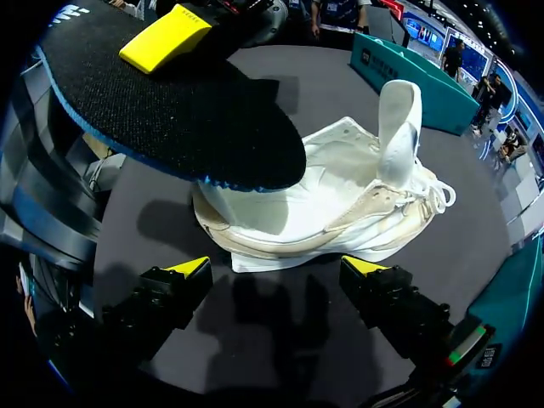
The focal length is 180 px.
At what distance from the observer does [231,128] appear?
7.0cm

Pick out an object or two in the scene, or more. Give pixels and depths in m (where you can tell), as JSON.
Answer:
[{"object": "insole", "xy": [169, 103], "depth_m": 0.052}, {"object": "shoe", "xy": [340, 205]}]

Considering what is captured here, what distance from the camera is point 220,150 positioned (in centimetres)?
6.3

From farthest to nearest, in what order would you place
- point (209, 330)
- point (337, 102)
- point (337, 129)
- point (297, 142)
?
point (337, 102), point (209, 330), point (337, 129), point (297, 142)

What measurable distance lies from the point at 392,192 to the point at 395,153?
0.117 feet

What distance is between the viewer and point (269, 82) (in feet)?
1.271

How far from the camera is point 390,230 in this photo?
14.3cm

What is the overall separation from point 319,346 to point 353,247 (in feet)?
0.379

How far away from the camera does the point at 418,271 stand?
164 mm

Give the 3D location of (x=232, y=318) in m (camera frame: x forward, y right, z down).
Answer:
(0.154, -0.046, 0.129)

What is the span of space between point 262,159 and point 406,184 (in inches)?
4.02

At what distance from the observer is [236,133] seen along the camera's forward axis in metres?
0.071

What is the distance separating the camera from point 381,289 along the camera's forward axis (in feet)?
0.200

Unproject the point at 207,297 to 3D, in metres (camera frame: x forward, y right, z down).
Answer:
(0.165, -0.075, 0.112)

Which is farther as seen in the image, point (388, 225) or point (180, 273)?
point (388, 225)

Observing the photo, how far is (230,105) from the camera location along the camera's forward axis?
2.91 inches

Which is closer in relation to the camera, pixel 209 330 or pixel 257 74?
pixel 209 330

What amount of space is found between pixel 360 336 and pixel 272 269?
0.429ft
